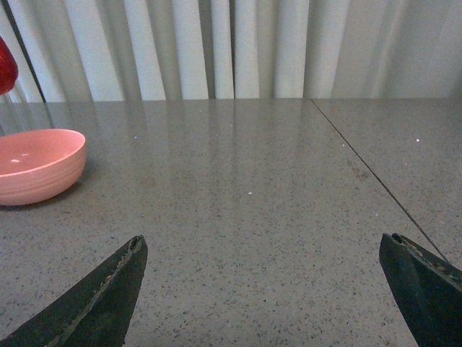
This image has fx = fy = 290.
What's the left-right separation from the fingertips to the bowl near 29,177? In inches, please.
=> left 8.4
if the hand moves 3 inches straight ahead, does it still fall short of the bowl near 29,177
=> yes
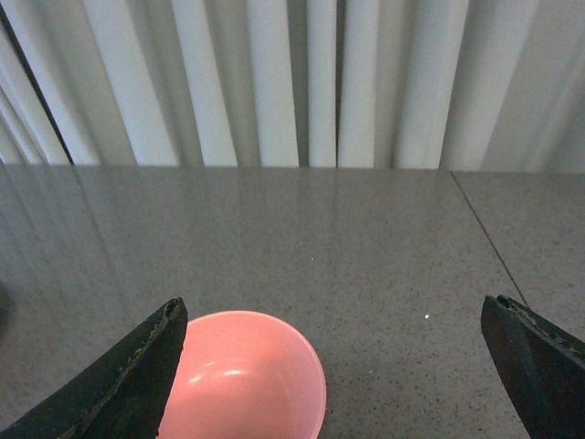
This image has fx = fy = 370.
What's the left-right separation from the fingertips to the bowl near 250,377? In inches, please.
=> left 1.7
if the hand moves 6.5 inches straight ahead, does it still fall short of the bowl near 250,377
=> no
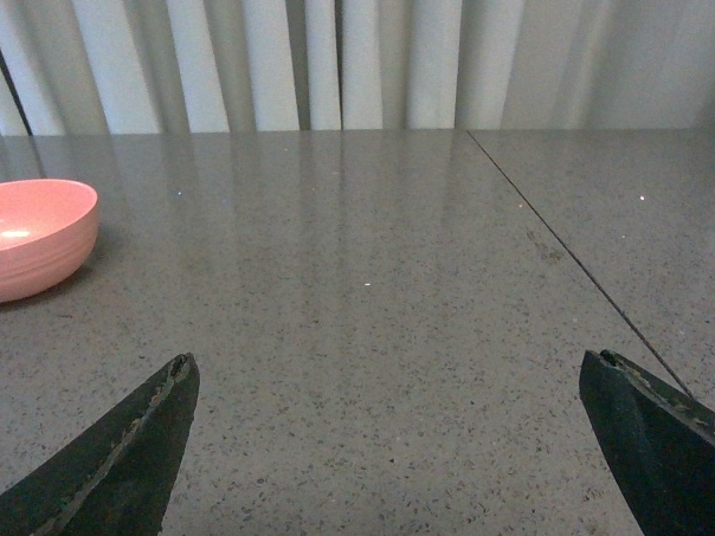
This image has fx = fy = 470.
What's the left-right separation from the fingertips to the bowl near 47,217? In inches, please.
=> left 9.9
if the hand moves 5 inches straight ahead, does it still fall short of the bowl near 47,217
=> yes
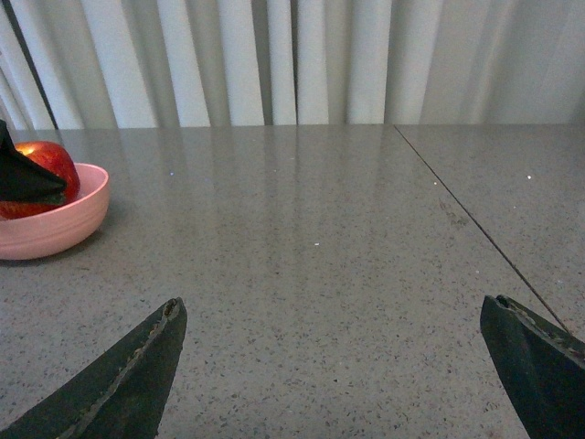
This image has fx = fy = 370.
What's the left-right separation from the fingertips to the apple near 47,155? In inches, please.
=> left 9.0
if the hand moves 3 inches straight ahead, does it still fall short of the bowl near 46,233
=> yes
